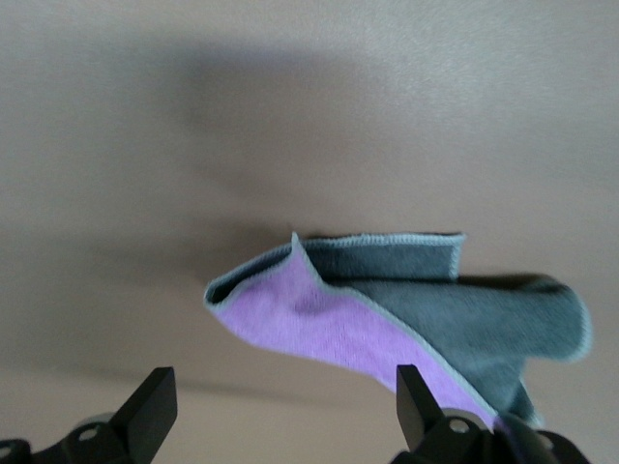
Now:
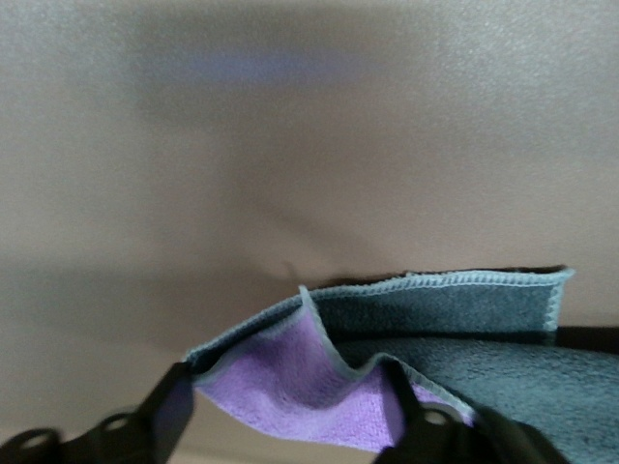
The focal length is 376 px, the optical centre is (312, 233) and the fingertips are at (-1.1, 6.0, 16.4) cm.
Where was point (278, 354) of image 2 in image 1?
[272, 284]
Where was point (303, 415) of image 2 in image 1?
[291, 324]
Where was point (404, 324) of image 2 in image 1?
[359, 270]
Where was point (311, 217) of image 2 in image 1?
[298, 190]
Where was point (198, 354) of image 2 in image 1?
[215, 286]
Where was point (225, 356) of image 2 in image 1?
[237, 287]
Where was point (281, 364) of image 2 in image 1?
[274, 291]
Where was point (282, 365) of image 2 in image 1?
[275, 292]
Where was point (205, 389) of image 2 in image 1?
[219, 313]
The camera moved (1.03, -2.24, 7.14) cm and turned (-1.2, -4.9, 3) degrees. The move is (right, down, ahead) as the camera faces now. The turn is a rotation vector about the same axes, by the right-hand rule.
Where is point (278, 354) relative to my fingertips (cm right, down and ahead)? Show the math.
Same point in image 1: (272, 284)
Lens distortion: small
Without the rotation = (272, 284) rotated by (1.2, 4.9, -3) degrees = (307, 277)
Parallax in y = 277 - 354 = -77 px
Pixels from centre = 277 - 233 = 44 px
Depth = (focal length × move down - pixels from centre × move ahead) / parallax = (376 × (-2.24) - 44 × 7.14) / (-77) = (-842.24 - 314.16) / (-77) = -1156.4 / (-77) = 15.0 cm
Right of the camera = (x - centre x) × depth / focal length = (278 - 312) × 15.0 / 376 = -1.4 cm
Down from the camera = (y - centre y) × depth / focal length = (354 - 233) × 15.0 / 376 = 4.8 cm
From the fingertips = (right, down, depth) - fingertips = (-1.4, 4.8, 15.0) - (-1.1, 6.0, 16.4) = (-0.3, -1.2, -1.4) cm
Between the fingers? maybe
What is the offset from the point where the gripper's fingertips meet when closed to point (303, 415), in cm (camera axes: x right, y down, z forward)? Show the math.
Same point in image 1: (291, 324)
Lens distortion: small
Without the rotation = (291, 324) rotated by (1.2, 4.9, -3) degrees = (328, 316)
Parallax in y = 316 - 415 = -99 px
Pixels from centre = 316 - 233 = 83 px
Depth = (focal length × move down - pixels from centre × move ahead) / parallax = (376 × (-2.24) - 83 × 7.14) / (-99) = (-842.24 - 592.62) / (-99) = -1434.86 / (-99) = 14.5 cm
Right of the camera = (x - centre x) × depth / focal length = (303 - 312) × 14.5 / 376 = -0.3 cm
Down from the camera = (y - centre y) × depth / focal length = (415 - 233) × 14.5 / 376 = 7.0 cm
From the fingertips = (right, down, depth) - fingertips = (-0.3, 7.0, 14.5) - (-1.1, 6.0, 16.4) = (0.8, 1.0, -1.9) cm
Between the fingers? yes
